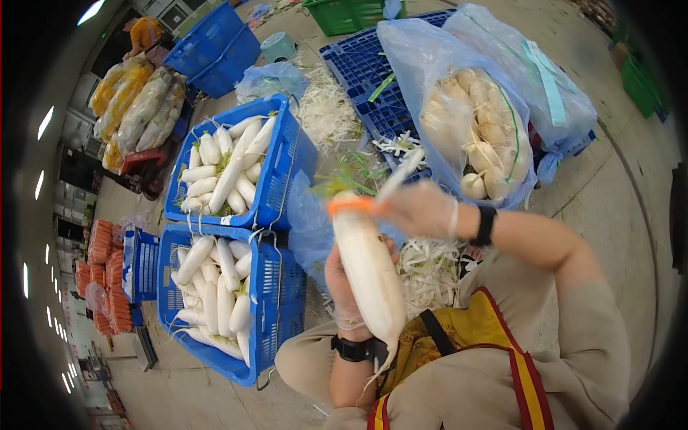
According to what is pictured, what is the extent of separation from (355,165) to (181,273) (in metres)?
0.819

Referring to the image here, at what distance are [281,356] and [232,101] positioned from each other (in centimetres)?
198.8

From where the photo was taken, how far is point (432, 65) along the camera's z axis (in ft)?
1.549

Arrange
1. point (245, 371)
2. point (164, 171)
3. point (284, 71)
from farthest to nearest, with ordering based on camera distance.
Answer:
point (164, 171)
point (284, 71)
point (245, 371)

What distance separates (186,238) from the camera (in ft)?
2.668

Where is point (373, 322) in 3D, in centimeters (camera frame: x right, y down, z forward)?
(2.5, 12.6, 24.7)

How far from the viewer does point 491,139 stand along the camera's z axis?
1.385 feet

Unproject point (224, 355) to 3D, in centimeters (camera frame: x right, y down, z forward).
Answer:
(-44.5, 47.0, 55.7)

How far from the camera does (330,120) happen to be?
0.978m

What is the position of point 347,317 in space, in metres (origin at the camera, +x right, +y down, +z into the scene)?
(-0.007, 0.137, 0.286)

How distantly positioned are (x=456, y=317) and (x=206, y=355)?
80.3 centimetres

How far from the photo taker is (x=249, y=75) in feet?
3.117

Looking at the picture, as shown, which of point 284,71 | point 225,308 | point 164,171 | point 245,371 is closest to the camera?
point 245,371

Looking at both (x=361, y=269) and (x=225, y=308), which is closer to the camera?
(x=361, y=269)

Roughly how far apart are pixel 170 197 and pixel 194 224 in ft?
1.163

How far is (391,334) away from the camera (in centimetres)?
24.4

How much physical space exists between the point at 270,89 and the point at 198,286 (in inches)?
39.54

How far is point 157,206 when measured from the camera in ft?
5.039

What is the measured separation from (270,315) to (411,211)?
0.532 m

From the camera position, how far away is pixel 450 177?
555 millimetres

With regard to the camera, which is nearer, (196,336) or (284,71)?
(196,336)

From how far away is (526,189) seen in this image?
0.431 meters

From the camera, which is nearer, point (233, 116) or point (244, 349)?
point (244, 349)
